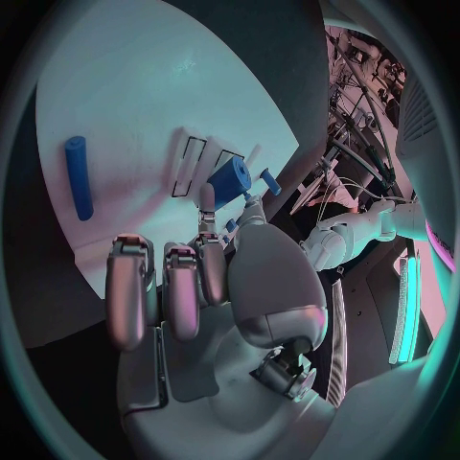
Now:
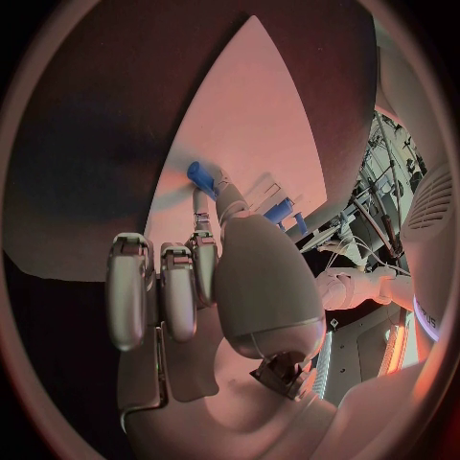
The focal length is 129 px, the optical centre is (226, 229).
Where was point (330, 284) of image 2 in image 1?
[324, 240]
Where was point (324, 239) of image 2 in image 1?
[311, 193]
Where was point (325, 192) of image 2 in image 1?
[294, 138]
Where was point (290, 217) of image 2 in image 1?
[255, 178]
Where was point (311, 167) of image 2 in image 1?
[253, 101]
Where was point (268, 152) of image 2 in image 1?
[159, 104]
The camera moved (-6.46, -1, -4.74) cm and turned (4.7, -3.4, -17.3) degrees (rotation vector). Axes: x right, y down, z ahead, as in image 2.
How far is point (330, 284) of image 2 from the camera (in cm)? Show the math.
In image 1: (324, 240)
Lens distortion: too large to triangulate
Depth by eye ≈ 28.8 cm
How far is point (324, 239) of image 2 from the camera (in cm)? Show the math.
In image 1: (311, 193)
Lens distortion: too large to triangulate
Depth by eye ≈ 137.1 cm
